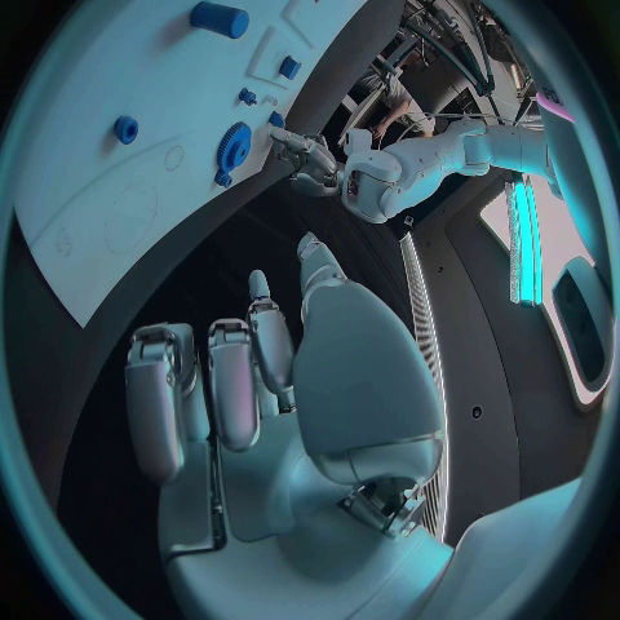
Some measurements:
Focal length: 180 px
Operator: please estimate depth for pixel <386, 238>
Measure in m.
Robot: 2.027 m
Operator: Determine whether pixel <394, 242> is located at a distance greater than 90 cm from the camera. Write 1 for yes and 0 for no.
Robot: 1
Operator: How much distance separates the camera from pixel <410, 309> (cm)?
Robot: 167.0 cm
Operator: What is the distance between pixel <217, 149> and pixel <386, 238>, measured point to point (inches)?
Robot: 89.3 in
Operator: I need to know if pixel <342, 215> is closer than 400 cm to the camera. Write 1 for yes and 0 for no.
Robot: 1
